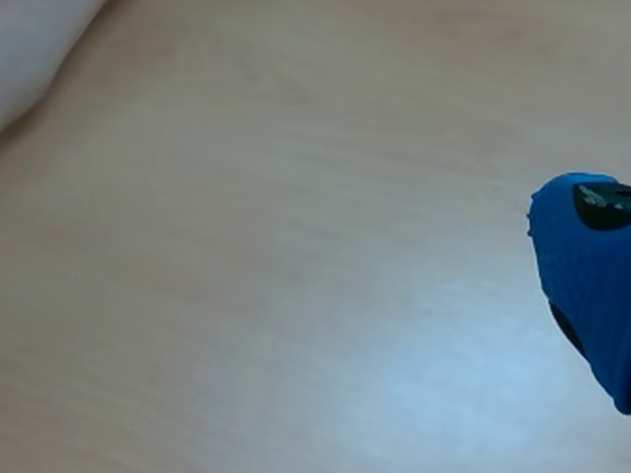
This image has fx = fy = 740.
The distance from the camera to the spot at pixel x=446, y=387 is 34 cm.
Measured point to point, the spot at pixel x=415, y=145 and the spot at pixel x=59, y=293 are 21 cm apart.
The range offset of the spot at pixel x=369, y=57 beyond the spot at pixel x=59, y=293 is 10 cm.
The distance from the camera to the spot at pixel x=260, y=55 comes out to 44 cm.
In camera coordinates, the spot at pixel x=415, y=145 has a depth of 41 cm.
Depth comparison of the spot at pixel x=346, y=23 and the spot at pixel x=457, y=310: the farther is the spot at pixel x=346, y=23.
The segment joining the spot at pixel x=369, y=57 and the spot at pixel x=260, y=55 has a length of 7 cm.
